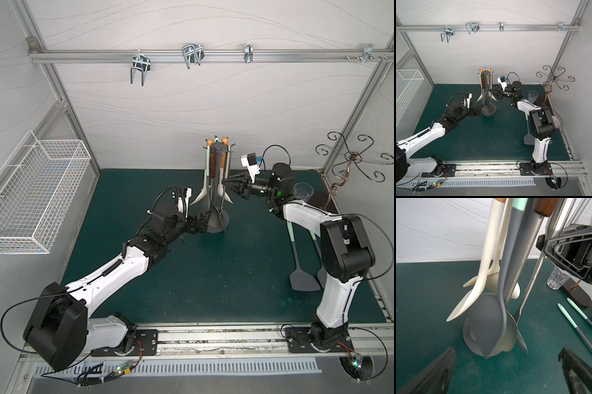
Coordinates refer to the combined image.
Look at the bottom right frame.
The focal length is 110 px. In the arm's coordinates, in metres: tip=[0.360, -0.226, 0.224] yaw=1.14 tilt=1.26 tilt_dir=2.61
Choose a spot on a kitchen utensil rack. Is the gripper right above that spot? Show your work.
Kitchen utensil rack: pixel (466, 333)
Where the gripper would land: (480, 386)
Offset right in the picture ≈ -0.055 m
Offset up in the picture ≈ 0.100 m
Picture right, in the arm's axes = (cos(yaw), sin(yaw)) = (cos(1.14), sin(1.14)) = (0.418, 0.909)
Picture up, in the arm's axes = (-sin(yaw), cos(yaw)) = (-0.909, 0.418)
Move = offset right × picture right + offset up × picture up = -0.055 × (0.418, 0.909) + 0.100 × (-0.909, 0.418) = (-0.114, -0.008) m
New position = tip + move = (0.360, -0.226) + (-0.114, -0.008) = (0.246, -0.234) m
Distance to move = √((-0.114)² + (-0.008)²) = 0.114 m
Lined up (within 0.02 m)? 0.114 ≥ 0.02, so no
